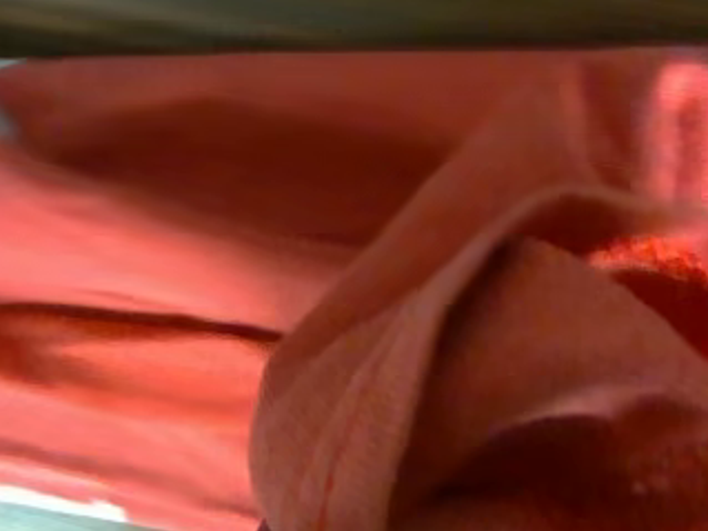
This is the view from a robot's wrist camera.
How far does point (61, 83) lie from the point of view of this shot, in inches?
It's 6.7 in away.

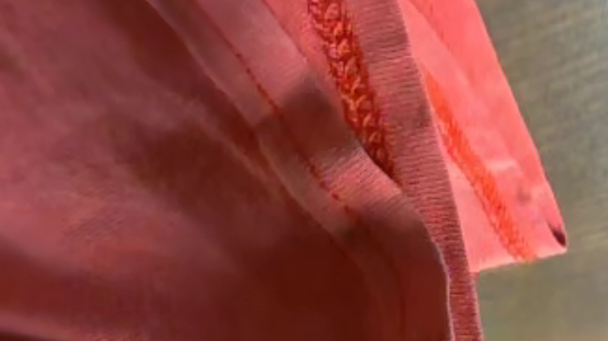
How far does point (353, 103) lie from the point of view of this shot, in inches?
It's 5.3 in away.

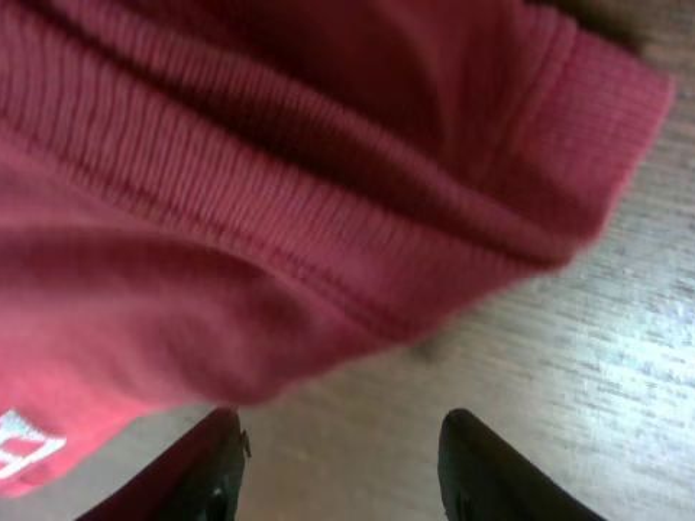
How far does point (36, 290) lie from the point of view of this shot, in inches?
It's 4.0 in away.

